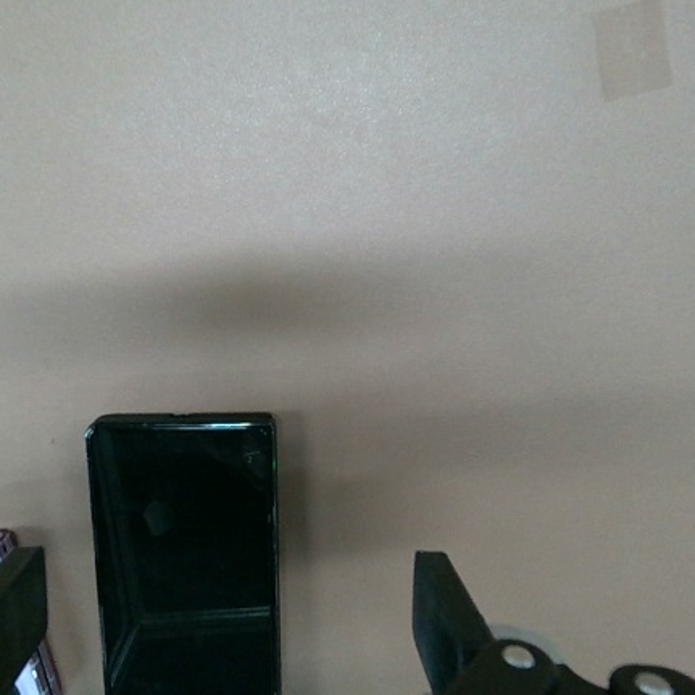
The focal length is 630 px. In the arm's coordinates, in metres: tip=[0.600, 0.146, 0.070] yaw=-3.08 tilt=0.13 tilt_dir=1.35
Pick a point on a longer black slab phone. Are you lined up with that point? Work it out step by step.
Longer black slab phone: at (181, 482)
Where the gripper would land: (249, 458)
Gap right in the picture ≈ -0.026 m
Gap up in the picture ≈ -0.008 m
Picture right, in the arm's axes = (cos(yaw), sin(yaw)) = (cos(-3.08), sin(-3.08)) = (-0.998, -0.062)
Picture up, in the arm's axes = (-sin(yaw), cos(yaw)) = (0.062, -0.998)
Move = gap right · picture right + gap up · picture up = -0.026 · (-0.998, -0.062) + (-0.008) · (0.062, -0.998) = (0.025, 0.010) m
Target = tip + move = (0.600, 0.146) + (0.025, 0.010) = (0.625, 0.156) m
Length of the move = √(0.025² + 0.010²) = 0.027 m
Lined up (within 0.02 m)? 0.027 ≥ 0.02, so no
